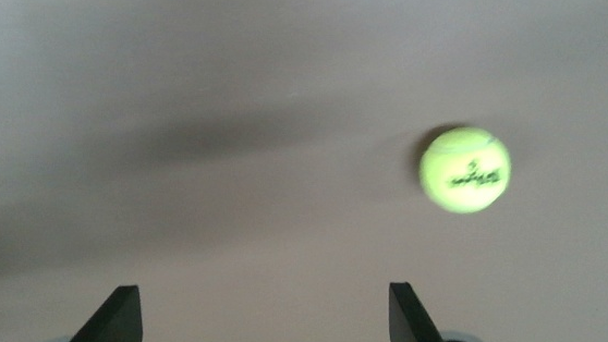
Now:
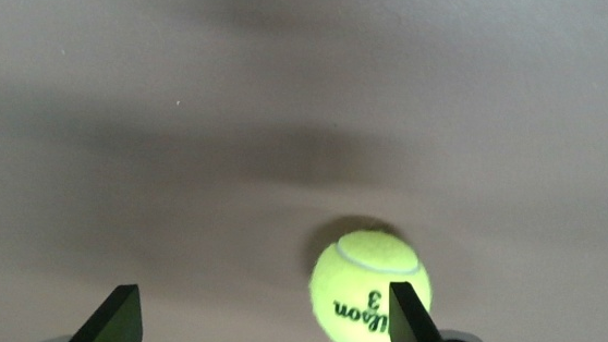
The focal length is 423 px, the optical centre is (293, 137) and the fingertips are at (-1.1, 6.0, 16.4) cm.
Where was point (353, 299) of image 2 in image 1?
[457, 174]
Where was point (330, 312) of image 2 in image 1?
[444, 188]
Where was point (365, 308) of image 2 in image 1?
[467, 177]
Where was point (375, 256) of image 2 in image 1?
[461, 143]
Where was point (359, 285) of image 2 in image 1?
[458, 164]
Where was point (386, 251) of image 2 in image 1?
[466, 137]
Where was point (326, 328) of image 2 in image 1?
[444, 201]
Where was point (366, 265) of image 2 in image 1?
[457, 150]
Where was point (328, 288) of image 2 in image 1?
[436, 175]
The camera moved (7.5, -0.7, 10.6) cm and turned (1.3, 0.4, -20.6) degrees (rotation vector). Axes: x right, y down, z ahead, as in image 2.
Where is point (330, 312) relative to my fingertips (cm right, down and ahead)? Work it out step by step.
Same point in image 1: (444, 188)
Lens distortion: small
Corrected for the turn = (444, 188) rotated by (-1.3, -0.4, 20.6) degrees = (412, 247)
Shift in x = 412 - 330 = 82 px
Pixels from centre = 412 - 293 = 119 px
Depth = (focal length × move right - pixels from centre × move ahead) / shift = (423 × 7.5 - 119 × 10.6) / 82 = (3172.5 - 1261.4) / 82 = 1911.1 / 82 = 23.3 cm
Right of the camera = (x - centre x) × depth / focal length = (330 - 293) × 23.3 / 423 = 2.0 cm
Down from the camera = (y - centre y) × depth / focal length = (312 - 137) × 23.3 / 423 = 9.6 cm
Offset = (right, down, depth) - fingertips = (2.0, 9.6, 23.3) - (-1.1, 6.0, 16.4) = (3.1, 3.6, 6.9) cm
Between the fingers? no
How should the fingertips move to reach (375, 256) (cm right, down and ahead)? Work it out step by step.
Same point in image 1: (461, 143)
Lens distortion: small
Corrected for the turn = (461, 143) rotated by (-1.3, -0.4, 20.6) degrees = (443, 211)
Shift in x = 443 - 375 = 68 px
Pixels from centre = 443 - 293 = 150 px
Depth = (focal length × move right - pixels from centre × move ahead) / shift = (423 × 7.5 - 150 × 10.6) / 68 = (3172.5 - 1590) / 68 = 1582.5 / 68 = 23.3 cm
Right of the camera = (x - centre x) × depth / focal length = (375 - 293) × 23.3 / 423 = 4.5 cm
Down from the camera = (y - centre y) × depth / focal length = (256 - 137) × 23.3 / 423 = 6.6 cm
Offset = (right, down, depth) - fingertips = (4.5, 6.6, 23.3) - (-1.1, 6.0, 16.4) = (5.6, 0.6, 6.9) cm
Between the fingers? no
